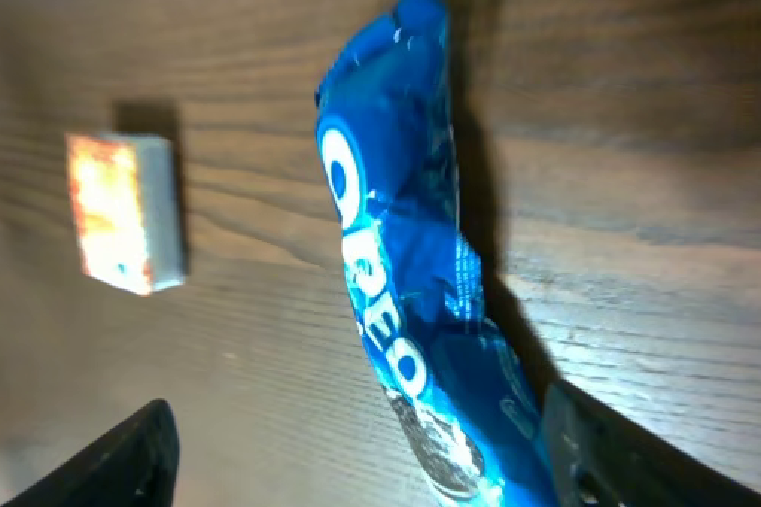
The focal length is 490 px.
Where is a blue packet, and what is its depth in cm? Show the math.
Location: (444, 360)
Edges: (349, 289), (478, 259)
Size in pixels = √((478 - 349)² + (289 - 259)²) = 132 px
Physical size ≈ 4.2 cm
Depth = focal length · physical size / size in pixels = 490 · 4.2 / 132 = 15.6 cm
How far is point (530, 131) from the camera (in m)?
0.151
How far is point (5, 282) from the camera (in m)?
0.381
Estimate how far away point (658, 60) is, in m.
0.130
